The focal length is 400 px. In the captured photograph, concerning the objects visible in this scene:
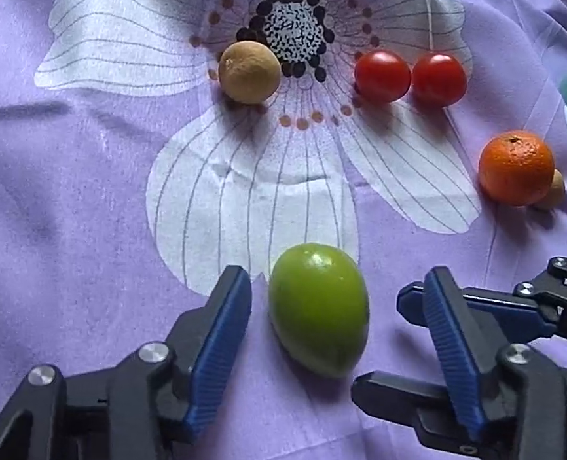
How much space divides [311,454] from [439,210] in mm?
129

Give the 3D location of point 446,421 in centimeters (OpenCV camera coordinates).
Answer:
(4.3, 5.5, 9.7)

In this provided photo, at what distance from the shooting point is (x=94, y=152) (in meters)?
0.11

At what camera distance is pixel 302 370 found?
13.0 cm

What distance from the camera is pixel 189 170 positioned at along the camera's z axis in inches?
5.51

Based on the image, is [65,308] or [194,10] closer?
[65,308]

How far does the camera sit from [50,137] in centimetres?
10.9

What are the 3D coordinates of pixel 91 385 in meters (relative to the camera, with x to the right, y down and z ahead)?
(-0.043, 0.035, 0.078)

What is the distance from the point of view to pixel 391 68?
0.597 feet

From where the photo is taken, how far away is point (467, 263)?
178 millimetres

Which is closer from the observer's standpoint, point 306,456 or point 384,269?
point 306,456

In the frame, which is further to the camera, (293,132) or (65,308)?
(293,132)

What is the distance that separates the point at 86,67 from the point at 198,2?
0.07 meters

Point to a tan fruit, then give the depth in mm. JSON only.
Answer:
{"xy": [250, 71], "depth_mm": 155}

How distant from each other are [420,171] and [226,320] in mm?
133

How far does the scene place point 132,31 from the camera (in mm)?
138

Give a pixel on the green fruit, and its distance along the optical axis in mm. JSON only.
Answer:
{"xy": [319, 316], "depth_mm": 120}

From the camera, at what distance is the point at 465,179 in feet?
0.65

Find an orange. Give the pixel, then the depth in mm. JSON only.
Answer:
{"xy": [516, 167], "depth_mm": 173}

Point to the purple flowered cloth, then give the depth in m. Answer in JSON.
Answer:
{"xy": [14, 153], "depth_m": 0.106}

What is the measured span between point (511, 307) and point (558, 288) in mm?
25
